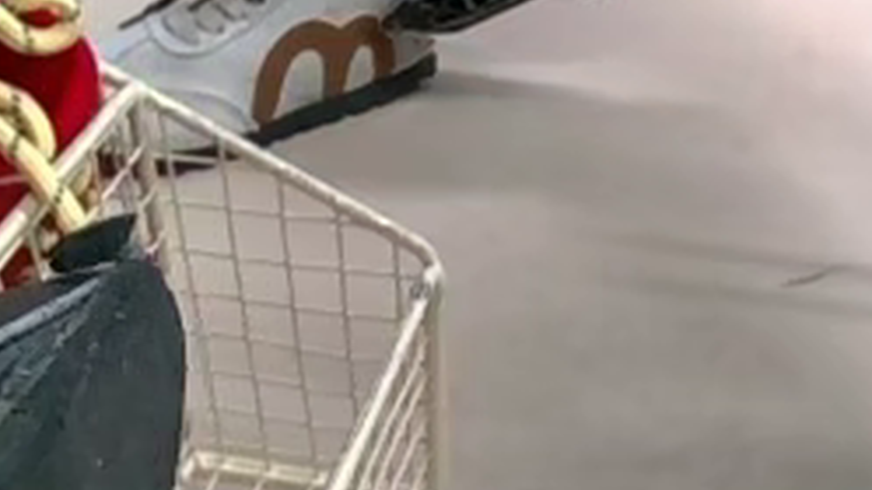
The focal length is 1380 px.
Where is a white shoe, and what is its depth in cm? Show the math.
Location: (274, 47)
Edge pixels: (115, 35), (393, 5)
Span in the image = sqrt((393 - 115)**2 + (35 - 5)**2) = 280 px
Actual span ~ 10.7 cm
Depth = focal length * actual span / span in the image = 1380 * 10.7 / 280 = 52.7 cm
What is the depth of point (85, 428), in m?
0.078
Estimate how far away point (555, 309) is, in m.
0.448
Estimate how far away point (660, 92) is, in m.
0.557
